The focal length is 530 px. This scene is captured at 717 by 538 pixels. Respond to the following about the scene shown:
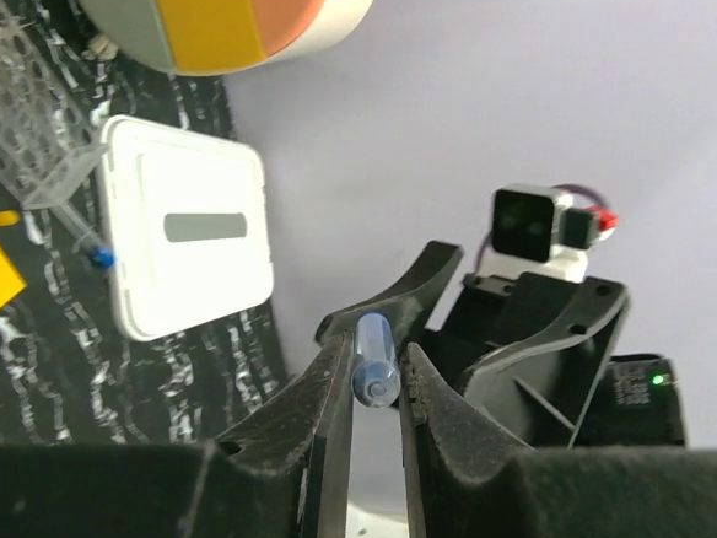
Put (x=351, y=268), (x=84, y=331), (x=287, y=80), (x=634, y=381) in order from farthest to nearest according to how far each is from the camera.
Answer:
(x=351, y=268) → (x=287, y=80) → (x=84, y=331) → (x=634, y=381)

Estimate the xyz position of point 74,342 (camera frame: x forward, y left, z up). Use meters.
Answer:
(0.456, 0.240, -0.062)

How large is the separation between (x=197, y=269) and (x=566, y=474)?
1.976 ft

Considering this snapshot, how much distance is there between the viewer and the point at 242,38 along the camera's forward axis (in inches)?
17.00

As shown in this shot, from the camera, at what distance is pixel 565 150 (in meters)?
0.647

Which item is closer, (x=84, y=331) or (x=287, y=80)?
(x=84, y=331)

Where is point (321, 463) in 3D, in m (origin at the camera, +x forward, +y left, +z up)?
(0.069, 0.005, -0.026)

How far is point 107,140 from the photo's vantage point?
0.490 m

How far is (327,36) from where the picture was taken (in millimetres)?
489

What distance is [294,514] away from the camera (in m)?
0.052

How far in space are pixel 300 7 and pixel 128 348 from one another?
343mm

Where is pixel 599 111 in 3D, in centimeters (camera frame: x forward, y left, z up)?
(62.1, -28.8, 18.8)

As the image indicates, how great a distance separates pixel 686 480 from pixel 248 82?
761mm

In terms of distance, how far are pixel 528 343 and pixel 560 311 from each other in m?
0.063

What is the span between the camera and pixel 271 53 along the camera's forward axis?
434 mm

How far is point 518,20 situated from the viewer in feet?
2.018

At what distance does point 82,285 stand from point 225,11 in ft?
0.850

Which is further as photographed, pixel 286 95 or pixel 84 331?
pixel 286 95

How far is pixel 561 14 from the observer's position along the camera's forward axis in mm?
600

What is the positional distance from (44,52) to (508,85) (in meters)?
0.483

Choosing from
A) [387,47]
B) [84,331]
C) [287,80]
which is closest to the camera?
[84,331]

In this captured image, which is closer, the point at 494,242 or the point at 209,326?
the point at 494,242

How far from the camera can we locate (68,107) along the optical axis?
46.3 centimetres
